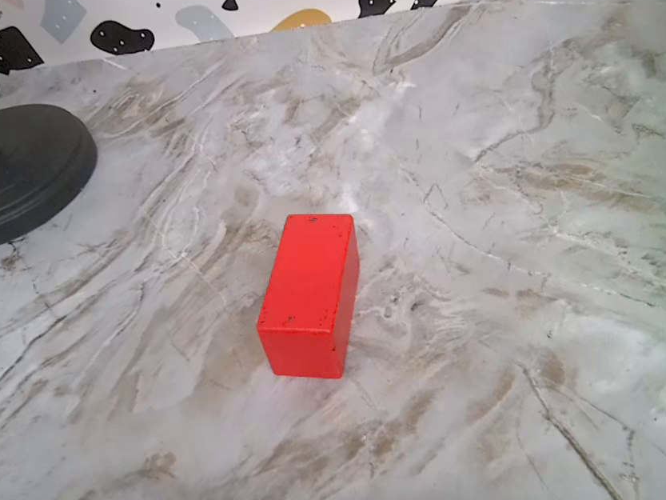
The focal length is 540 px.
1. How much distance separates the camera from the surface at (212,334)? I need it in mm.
About 228 millimeters.
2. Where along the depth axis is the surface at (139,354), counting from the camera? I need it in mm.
The surface at (139,354) sits about 227 millimeters away.
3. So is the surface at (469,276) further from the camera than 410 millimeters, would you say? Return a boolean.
false
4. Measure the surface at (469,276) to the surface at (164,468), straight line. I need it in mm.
Approximately 141 millimeters.
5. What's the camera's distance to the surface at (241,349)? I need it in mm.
221 millimeters from the camera.
